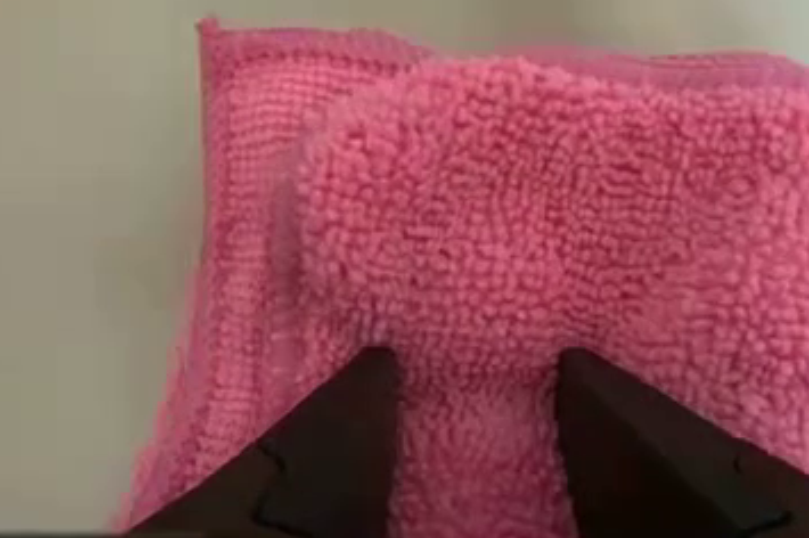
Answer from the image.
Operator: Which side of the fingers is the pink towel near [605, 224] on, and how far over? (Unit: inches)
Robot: 0.7 to the right
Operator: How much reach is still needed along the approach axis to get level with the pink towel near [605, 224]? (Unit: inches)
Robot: 0.3
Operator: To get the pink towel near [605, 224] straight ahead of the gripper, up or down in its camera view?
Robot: up
